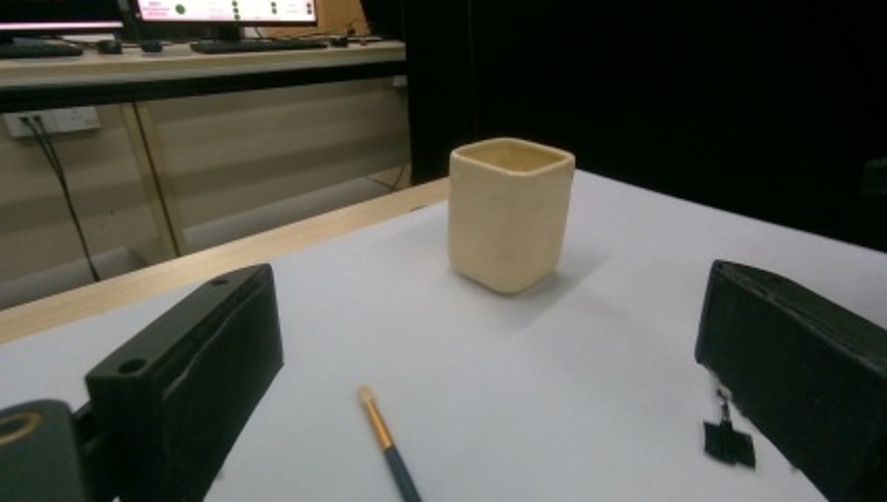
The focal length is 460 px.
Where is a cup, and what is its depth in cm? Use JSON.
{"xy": [511, 214], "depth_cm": 34.3}
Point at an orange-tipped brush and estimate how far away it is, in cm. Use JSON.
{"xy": [385, 440], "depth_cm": 24.8}
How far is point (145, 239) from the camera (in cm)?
134.9
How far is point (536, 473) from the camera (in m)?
0.24
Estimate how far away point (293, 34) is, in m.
1.83
